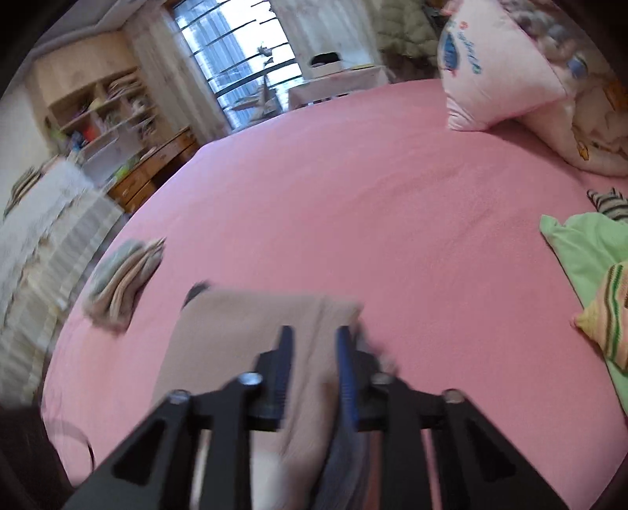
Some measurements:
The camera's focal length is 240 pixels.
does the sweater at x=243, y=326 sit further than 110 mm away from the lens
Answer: yes
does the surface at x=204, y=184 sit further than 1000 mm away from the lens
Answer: no
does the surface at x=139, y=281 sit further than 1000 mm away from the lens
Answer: no
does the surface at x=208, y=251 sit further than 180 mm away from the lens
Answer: yes
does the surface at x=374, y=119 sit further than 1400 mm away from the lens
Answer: no
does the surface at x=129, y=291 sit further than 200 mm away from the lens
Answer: yes
